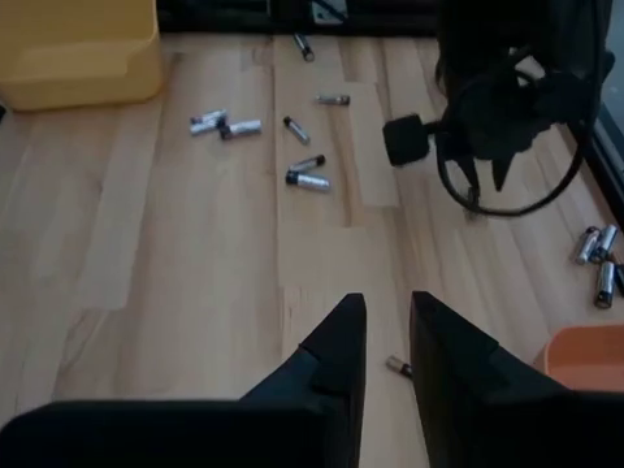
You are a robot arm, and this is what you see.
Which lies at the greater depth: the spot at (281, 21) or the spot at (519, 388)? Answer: the spot at (281, 21)
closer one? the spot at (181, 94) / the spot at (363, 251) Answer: the spot at (363, 251)
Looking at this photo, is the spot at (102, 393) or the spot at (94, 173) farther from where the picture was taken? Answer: the spot at (94, 173)
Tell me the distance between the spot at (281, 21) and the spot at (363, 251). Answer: 37.7 centimeters
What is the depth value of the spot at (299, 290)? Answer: 40.7 centimeters
